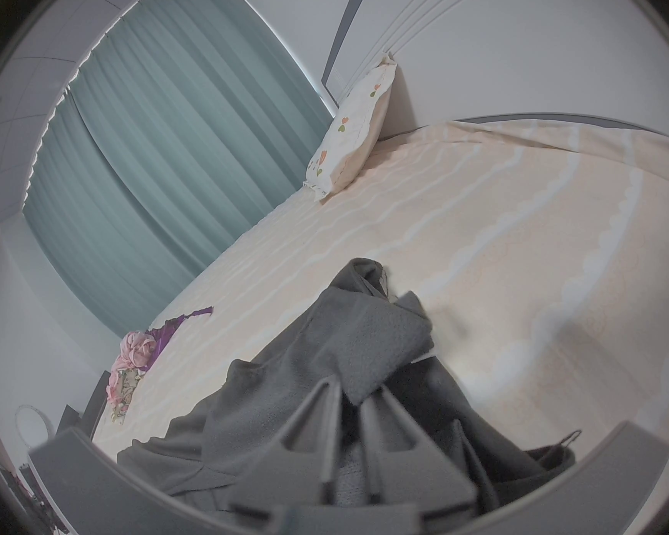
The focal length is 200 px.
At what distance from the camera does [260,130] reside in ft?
3.943

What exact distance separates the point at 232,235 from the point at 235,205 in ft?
0.803

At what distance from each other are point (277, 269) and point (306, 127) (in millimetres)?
1380

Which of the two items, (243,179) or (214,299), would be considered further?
(243,179)

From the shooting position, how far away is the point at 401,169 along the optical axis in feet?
1.246

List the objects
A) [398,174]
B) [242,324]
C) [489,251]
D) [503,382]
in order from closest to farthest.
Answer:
[503,382] < [489,251] < [242,324] < [398,174]

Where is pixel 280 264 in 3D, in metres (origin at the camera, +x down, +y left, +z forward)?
(-0.006, 0.097, 0.353)

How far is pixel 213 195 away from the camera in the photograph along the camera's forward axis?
1326mm

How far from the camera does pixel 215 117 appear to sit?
1.075 m

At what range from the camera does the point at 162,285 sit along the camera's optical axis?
1490mm

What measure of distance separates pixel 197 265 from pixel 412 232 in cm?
182.4

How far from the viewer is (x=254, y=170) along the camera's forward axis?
51.90 inches

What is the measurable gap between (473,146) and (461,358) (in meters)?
0.348

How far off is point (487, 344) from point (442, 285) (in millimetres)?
54

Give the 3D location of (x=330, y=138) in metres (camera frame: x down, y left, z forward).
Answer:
(-0.374, 0.013, 0.522)

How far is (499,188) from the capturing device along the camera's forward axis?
0.163m

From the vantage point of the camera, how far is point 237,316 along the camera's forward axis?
300 millimetres

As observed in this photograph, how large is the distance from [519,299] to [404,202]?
0.673 feet

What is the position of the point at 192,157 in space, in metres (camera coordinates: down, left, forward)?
(-0.797, 1.035, 1.159)

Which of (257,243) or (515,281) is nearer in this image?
(515,281)

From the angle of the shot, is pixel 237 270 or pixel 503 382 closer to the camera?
pixel 503 382

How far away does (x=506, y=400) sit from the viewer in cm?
6.0

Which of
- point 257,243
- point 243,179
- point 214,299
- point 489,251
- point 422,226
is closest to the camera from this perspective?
point 489,251
